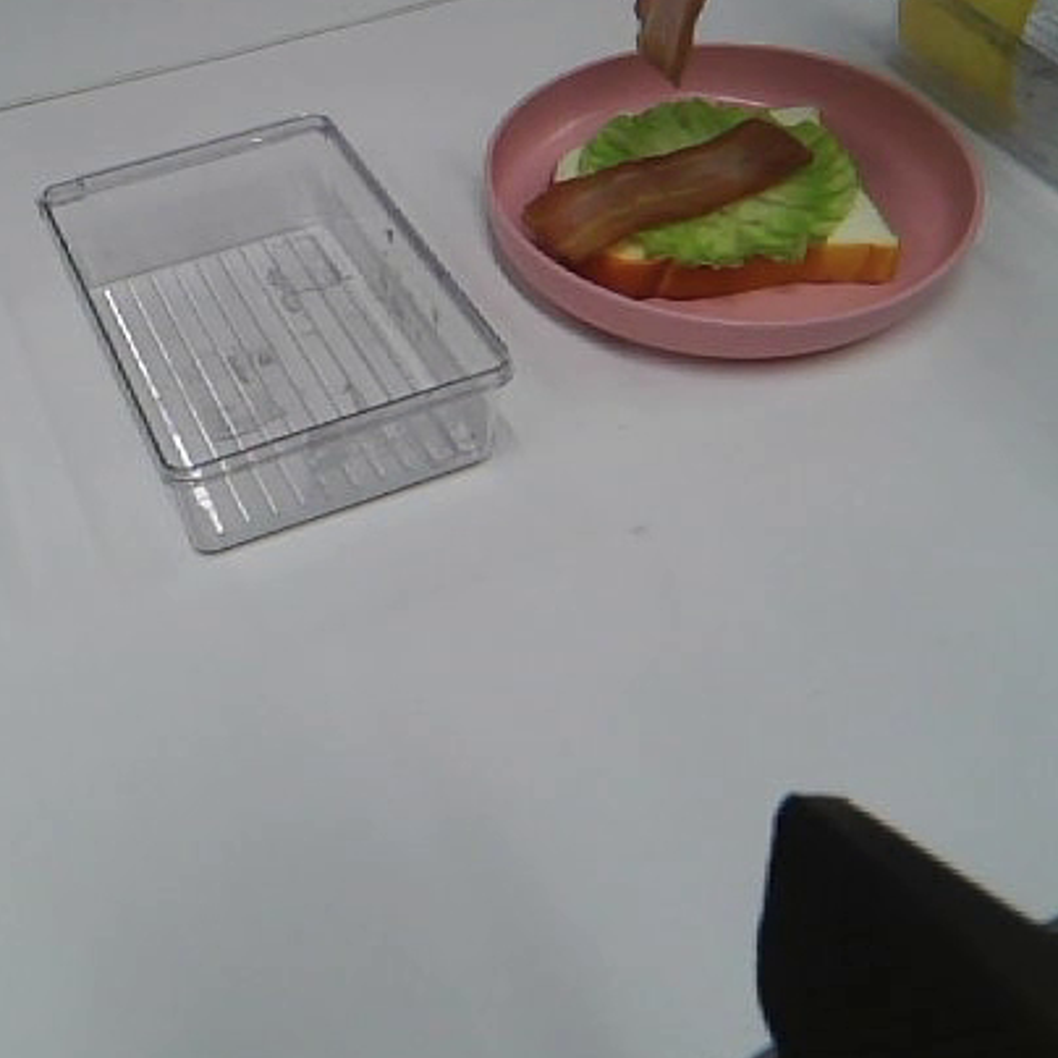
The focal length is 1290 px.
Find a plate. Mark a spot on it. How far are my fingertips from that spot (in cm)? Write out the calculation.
Where the fingertips would meet: at (340, 893), depth: about 12.1 cm
Plate: at (917, 171), depth: about 57.4 cm
Forward = object depth - fingertip depth = 57.4 - 12.1 = 45.3 cm
Right of the fingertips: about 25.4 cm
Down from the fingertips: about -20.0 cm
Total distance = sqrt(forward^2 + right^2 + down^2) = sqrt(45.3^2 + 25.4^2 + (-20.0)^2) = 55.7 cm
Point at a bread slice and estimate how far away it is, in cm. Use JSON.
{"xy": [860, 250], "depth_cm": 53.4}
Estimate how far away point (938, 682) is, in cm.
42.3
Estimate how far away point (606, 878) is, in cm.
38.3
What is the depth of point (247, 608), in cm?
45.6
